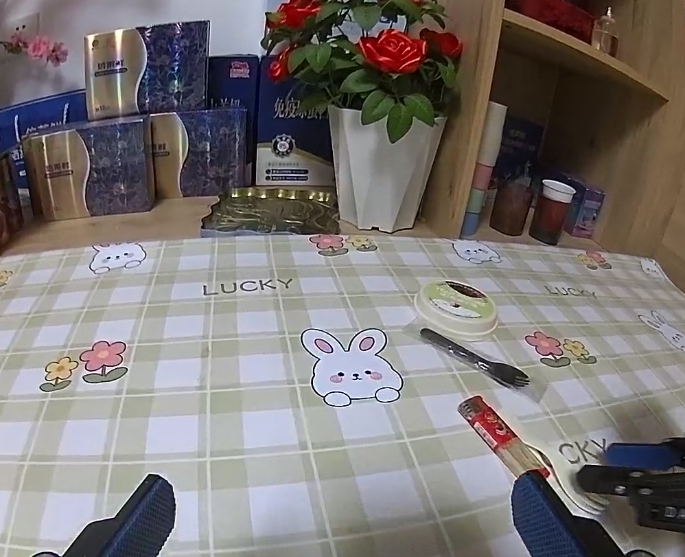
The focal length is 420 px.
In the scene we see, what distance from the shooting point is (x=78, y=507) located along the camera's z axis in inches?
7.33

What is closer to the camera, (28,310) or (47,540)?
(47,540)

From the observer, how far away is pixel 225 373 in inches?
12.02

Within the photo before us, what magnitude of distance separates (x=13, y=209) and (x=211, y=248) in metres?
0.455

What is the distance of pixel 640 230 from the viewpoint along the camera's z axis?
0.716m

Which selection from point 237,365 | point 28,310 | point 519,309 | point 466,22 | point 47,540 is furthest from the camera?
point 466,22

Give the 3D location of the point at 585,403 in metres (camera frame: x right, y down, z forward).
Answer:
(0.215, 0.101, 0.317)

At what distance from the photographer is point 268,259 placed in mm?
475

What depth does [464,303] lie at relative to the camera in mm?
404

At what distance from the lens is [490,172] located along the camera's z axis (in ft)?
2.147

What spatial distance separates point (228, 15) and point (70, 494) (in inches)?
33.66

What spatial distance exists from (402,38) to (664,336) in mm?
511

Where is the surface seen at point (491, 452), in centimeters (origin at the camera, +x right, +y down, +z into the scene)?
(10.5, 11.8, 26.3)

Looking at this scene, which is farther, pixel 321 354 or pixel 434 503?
pixel 321 354

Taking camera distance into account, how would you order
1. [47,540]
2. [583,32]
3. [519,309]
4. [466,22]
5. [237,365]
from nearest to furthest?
[47,540] < [237,365] < [519,309] < [466,22] < [583,32]

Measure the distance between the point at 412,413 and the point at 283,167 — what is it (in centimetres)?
62.6

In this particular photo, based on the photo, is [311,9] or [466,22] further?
[466,22]

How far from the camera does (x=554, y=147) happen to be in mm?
926

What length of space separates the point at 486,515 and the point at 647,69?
88.1cm

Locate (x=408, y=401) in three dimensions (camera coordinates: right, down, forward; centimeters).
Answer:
(4.9, 9.0, 30.0)

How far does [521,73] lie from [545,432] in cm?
88.0

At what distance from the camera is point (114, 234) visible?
0.589 m

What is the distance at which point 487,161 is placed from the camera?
637 mm
